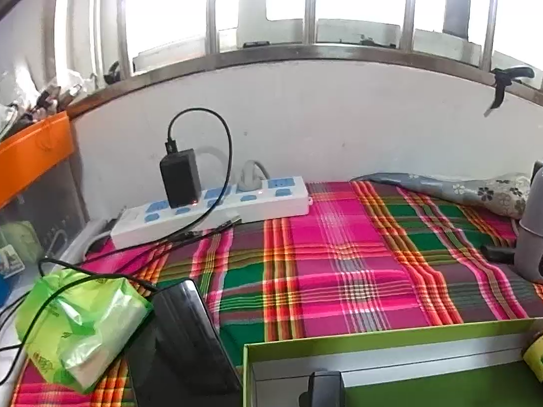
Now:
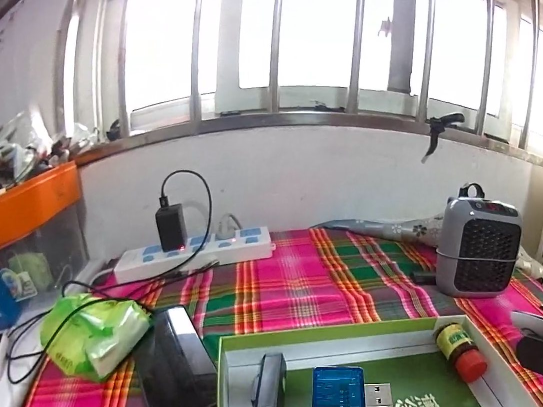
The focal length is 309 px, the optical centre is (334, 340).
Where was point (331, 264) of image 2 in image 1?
[384, 227]
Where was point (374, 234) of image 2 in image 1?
[431, 192]
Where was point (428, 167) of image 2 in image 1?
[491, 122]
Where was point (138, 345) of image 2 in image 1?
[132, 340]
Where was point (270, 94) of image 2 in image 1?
[306, 26]
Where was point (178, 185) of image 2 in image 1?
[190, 126]
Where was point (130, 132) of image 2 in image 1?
[132, 73]
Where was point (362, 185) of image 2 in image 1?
[416, 135]
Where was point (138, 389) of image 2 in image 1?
[132, 404]
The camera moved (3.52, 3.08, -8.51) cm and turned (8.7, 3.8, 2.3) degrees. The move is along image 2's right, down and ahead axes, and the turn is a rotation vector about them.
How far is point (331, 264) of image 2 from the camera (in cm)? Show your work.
Match in image 1: (384, 227)
Lens distortion: too large to triangulate
Depth by eye ≈ 43.8 cm
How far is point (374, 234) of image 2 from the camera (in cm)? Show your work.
Match in image 1: (431, 192)
Lens distortion: too large to triangulate
Depth by eye ≈ 51.7 cm
